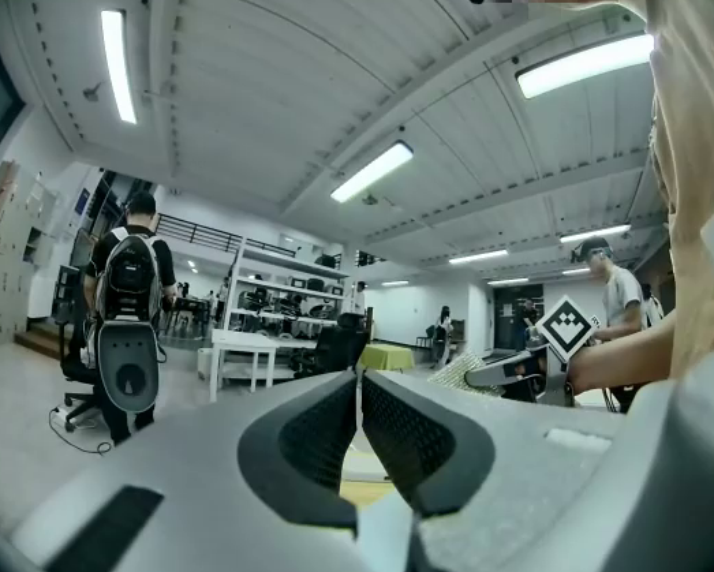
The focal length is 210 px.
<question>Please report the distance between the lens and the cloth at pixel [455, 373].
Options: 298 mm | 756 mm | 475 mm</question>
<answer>298 mm</answer>
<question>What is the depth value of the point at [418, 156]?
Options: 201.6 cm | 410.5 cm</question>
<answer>201.6 cm</answer>
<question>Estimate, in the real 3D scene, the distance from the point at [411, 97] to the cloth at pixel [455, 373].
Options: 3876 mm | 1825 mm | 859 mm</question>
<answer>1825 mm</answer>
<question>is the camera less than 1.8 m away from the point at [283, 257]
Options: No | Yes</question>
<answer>No</answer>
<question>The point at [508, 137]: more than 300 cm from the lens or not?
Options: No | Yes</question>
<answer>No</answer>
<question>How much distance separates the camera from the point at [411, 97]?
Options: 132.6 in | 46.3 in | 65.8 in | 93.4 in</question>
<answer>46.3 in</answer>
